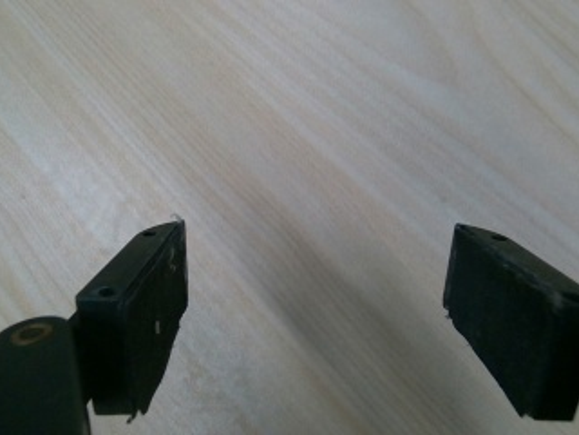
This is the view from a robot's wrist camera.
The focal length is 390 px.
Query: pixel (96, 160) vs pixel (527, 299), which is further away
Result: pixel (96, 160)
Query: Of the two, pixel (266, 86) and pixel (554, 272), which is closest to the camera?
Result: pixel (554, 272)
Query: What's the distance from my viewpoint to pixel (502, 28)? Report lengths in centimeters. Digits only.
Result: 13.5
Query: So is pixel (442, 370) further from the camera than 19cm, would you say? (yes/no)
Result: No.
